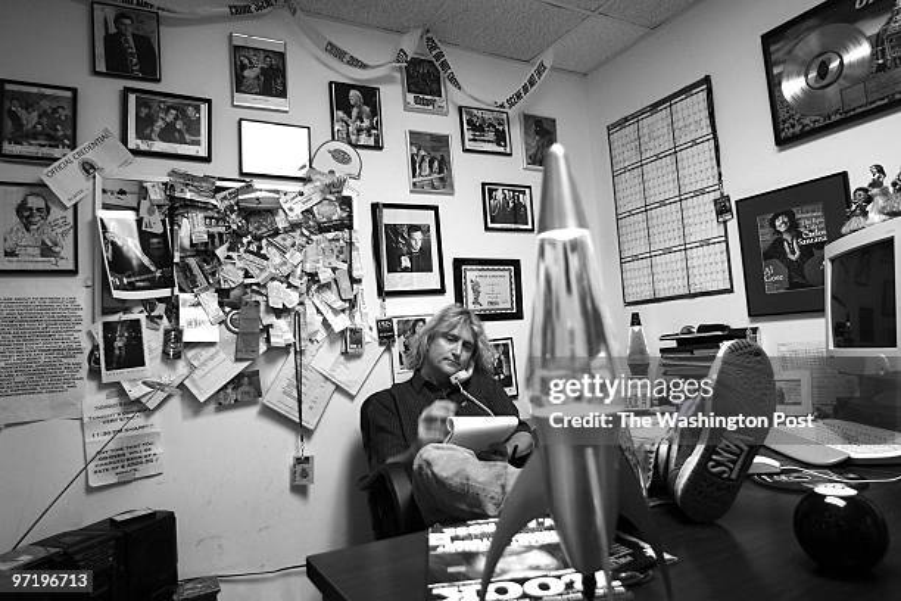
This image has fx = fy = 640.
Of the wall calendar and the sneaker seen at (722, 447), the one sitting further away is the wall calendar.
The black and white photo seen at (408, 249) has a width of 27 cm.
Of the black and white photo seen at (408, 249) and the papers in hand, the one sitting further away is the black and white photo.
Between the papers in hand seen at (480, 430) and the wall calendar seen at (669, 199), the distance is 150 cm.
The estimated depth of the framed photograph on wall seen at (789, 243) from the camera is 227 cm.
In the real world, the longest dimension of the framed photograph on wall seen at (789, 243) is about 53 cm.
Of the sneaker seen at (722, 447) and the wall calendar, the one you would call bigger is the wall calendar.
